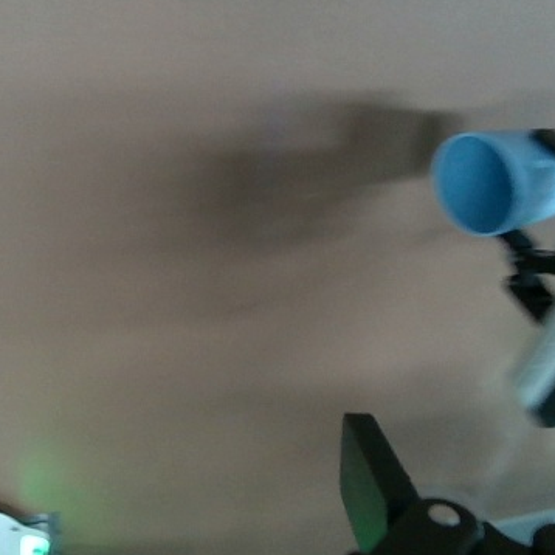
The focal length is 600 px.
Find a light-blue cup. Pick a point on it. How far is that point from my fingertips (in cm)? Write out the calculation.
Where the fingertips would meet: at (165, 446), depth ~ 16.4 cm
Light-blue cup: at (499, 182), depth ~ 44.5 cm
Ahead = object depth - fingertip depth = 44.5 - 16.4 = 28.1 cm
Right of the fingertips ~ 23.1 cm
Down from the fingertips ~ -9.0 cm
Distance = sqrt(ahead**2 + right**2 + down**2) = sqrt(28.1**2 + 23.1**2 + (-9.0)**2) = 37.5 cm
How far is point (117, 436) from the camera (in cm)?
62.7
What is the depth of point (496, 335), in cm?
69.9
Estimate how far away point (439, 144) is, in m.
0.55
